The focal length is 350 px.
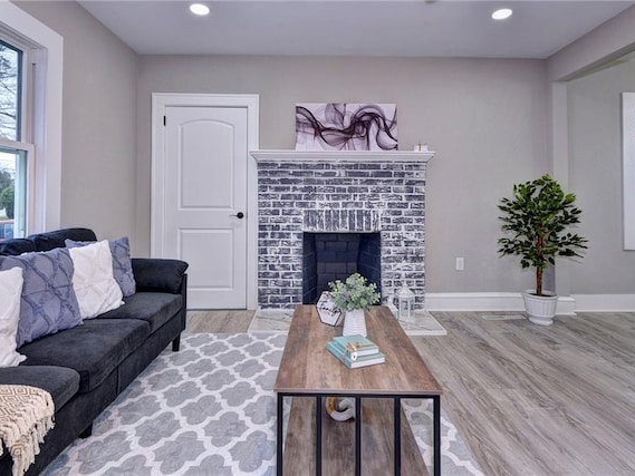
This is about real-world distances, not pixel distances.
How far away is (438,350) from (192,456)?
6.17 ft

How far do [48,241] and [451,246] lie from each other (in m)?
3.43

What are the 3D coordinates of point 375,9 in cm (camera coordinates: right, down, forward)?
(45, -179, 275)

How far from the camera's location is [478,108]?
3.69m

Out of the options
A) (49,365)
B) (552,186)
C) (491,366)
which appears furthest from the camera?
(552,186)

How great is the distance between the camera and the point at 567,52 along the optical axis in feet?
11.2

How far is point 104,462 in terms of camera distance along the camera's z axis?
143cm

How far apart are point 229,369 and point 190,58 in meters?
3.05

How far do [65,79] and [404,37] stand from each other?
2.79 m

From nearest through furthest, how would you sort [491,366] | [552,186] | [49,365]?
[49,365], [491,366], [552,186]

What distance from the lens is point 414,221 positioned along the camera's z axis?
11.6ft

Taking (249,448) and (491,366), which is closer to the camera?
(249,448)

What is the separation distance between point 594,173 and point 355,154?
2.53 m

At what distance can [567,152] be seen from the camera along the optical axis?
3657mm

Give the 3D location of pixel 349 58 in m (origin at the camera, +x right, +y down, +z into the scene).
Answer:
(0.33, -1.84, 3.59)

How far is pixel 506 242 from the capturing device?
11.8ft

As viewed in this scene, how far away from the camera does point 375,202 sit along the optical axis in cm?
352

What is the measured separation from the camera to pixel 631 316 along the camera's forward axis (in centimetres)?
359

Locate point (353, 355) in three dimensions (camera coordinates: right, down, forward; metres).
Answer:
(0.14, 0.46, 1.37)

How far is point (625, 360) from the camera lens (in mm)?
2548

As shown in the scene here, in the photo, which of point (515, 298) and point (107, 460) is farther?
point (515, 298)

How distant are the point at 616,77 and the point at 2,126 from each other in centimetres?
540

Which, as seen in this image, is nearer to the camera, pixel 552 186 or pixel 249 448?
pixel 249 448
